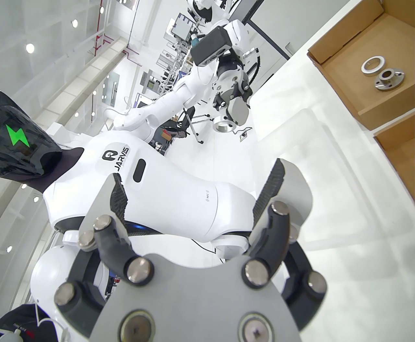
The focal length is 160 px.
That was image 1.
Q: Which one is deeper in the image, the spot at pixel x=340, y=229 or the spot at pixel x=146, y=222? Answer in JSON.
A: {"estimate": "spot at pixel x=146, y=222"}
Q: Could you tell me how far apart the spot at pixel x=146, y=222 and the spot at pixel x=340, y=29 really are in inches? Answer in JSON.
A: {"estimate_in": 30.1}
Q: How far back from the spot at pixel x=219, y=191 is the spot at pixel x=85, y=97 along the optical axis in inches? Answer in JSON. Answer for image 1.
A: {"estimate_in": 162.4}
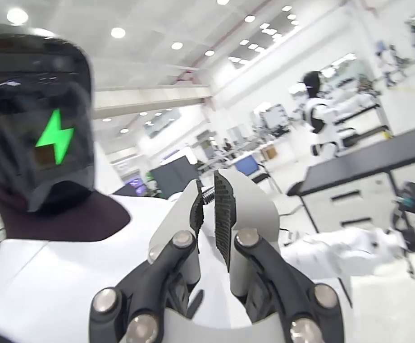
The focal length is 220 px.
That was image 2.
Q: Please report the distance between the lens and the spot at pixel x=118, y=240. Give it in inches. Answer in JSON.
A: {"estimate_in": 11.1}
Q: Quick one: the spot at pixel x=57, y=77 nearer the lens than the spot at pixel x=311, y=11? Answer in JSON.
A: {"estimate": true}
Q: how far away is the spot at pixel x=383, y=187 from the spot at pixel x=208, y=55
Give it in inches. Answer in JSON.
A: {"estimate_in": 273.6}
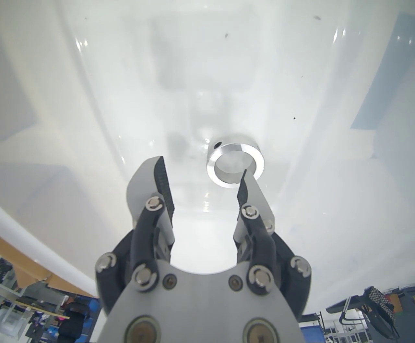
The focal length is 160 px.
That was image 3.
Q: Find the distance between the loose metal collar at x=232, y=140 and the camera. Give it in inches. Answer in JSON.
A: {"estimate_in": 5.2}
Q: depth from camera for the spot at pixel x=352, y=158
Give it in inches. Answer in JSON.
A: {"estimate_in": 5.3}
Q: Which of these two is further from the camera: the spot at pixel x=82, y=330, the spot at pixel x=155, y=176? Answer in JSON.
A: {"estimate": "spot at pixel x=82, y=330"}
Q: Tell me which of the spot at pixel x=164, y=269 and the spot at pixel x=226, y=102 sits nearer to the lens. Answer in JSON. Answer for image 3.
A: {"estimate": "spot at pixel x=164, y=269"}
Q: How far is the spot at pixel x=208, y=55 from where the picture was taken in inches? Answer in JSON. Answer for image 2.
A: {"estimate_in": 264.1}
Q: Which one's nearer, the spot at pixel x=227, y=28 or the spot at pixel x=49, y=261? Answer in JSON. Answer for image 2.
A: {"estimate": "spot at pixel x=49, y=261"}
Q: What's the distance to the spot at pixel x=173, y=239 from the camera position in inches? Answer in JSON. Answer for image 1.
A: {"estimate_in": 97.7}
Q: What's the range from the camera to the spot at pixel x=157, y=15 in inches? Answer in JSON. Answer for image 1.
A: {"estimate_in": 166.7}
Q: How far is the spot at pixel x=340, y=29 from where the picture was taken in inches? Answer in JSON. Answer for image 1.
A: {"estimate_in": 15.2}
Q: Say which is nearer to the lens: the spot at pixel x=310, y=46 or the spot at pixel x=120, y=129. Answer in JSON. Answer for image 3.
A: {"estimate": "spot at pixel x=310, y=46"}
